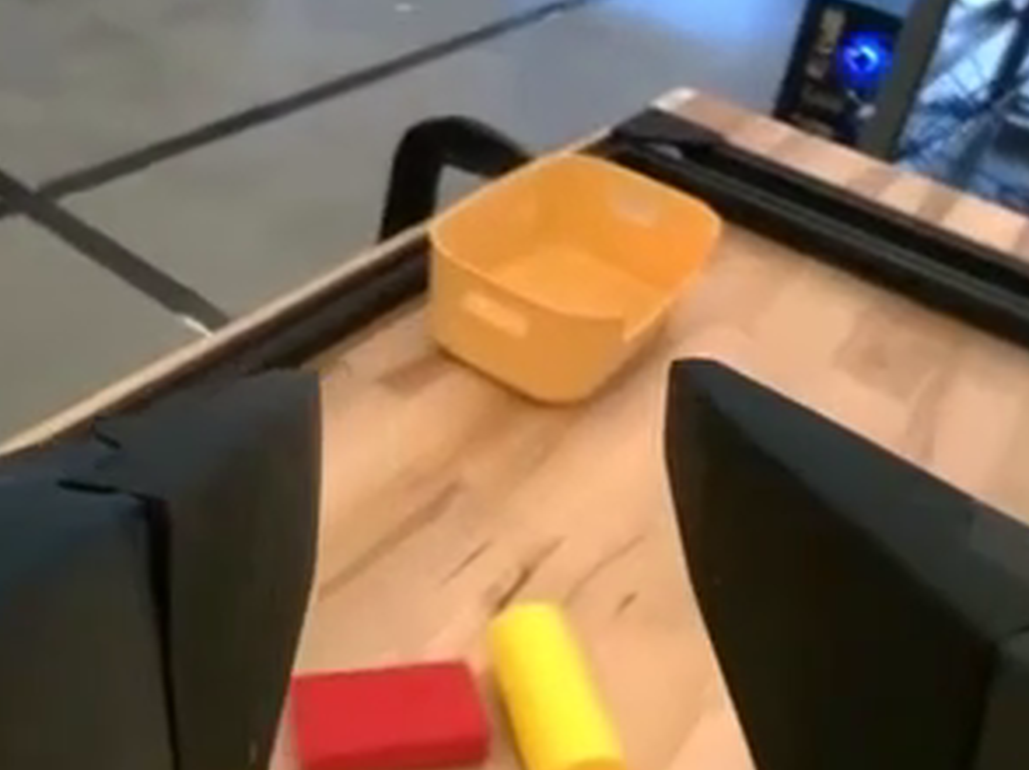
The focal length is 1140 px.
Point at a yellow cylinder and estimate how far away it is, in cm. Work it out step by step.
Pixel: (558, 715)
Edge pixels: (513, 724), (596, 697)
Apparent size = sqrt((596 - 513)^2 + (724 - 697)^2) = 87 px
Actual size: about 2.8 cm
Depth = focal length * actual size / apparent size = 1140 * 2.8 / 87 = 36.7 cm
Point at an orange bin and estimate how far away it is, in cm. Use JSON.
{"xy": [572, 246], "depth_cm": 63.6}
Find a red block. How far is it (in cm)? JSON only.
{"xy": [386, 719], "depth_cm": 35.5}
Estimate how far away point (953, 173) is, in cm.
254.5
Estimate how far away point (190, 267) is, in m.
2.079
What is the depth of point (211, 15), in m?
3.206
